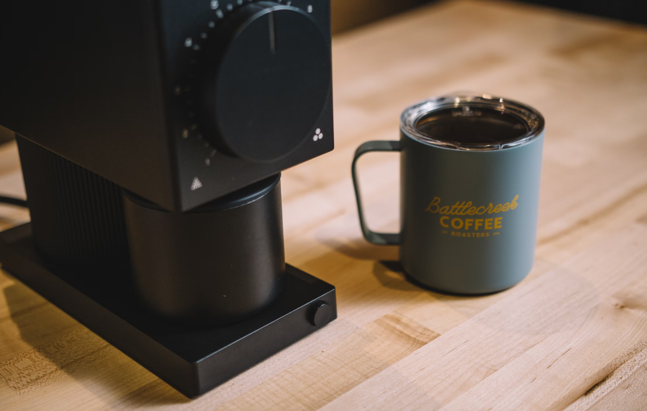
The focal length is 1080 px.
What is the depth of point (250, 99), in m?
0.521
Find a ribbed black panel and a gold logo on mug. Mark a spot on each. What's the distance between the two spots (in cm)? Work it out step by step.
Ribbed black panel: pixel (72, 210), depth: about 63.2 cm
Gold logo on mug: pixel (470, 221), depth: about 62.0 cm
Gap in the image plane: about 23.1 cm
Depth gap = 63.2 - 62.0 = 1.2 cm
Distance = sqrt(gap in the image plane^2 + depth gap^2) = sqrt(23.1^2 + 1.2^2) = 23.1 cm
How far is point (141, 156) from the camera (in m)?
0.527
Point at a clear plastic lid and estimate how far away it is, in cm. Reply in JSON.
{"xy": [471, 122], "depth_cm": 63.6}
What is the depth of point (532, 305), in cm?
64.1
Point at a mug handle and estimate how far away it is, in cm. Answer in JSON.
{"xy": [356, 184], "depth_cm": 66.4}
